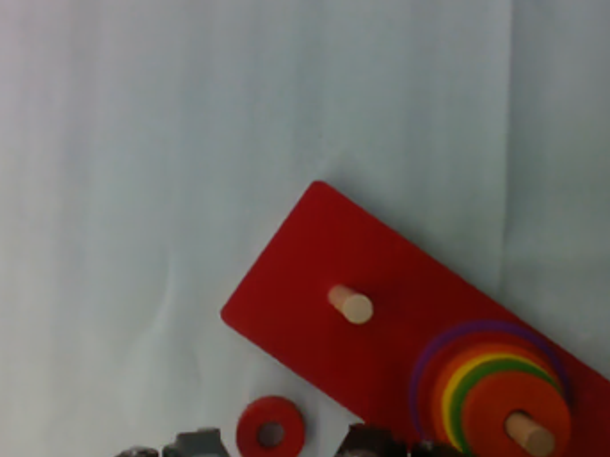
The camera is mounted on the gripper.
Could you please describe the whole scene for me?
A red board with upright wooden pegs lies at an angle on a pale surface, and one peg holds a stack of colourful rings. A small red ring lies apart from the board near the bottom edge, between the dark tips of a gripper. The image is slightly blurry.
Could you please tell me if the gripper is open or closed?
The gripper is open, with a gap between its two dark tips.
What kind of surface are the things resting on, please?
A pale, cloth-like surface
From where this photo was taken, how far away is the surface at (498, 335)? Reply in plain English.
It's 26.0 cm away.
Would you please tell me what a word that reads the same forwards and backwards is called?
It is called a palindrome.
